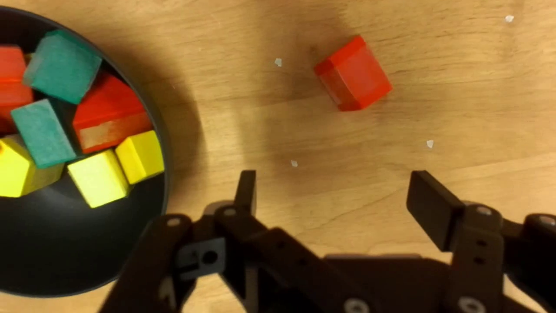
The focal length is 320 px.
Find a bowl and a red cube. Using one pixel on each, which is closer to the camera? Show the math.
Bowl: at (78, 248), depth ~ 23.5 cm
Red cube: at (354, 75), depth ~ 19.7 cm
Depths: 19.7 < 23.5
Closer: red cube
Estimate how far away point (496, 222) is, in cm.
11.1
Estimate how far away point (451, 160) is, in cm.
24.8
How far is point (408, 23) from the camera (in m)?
0.222
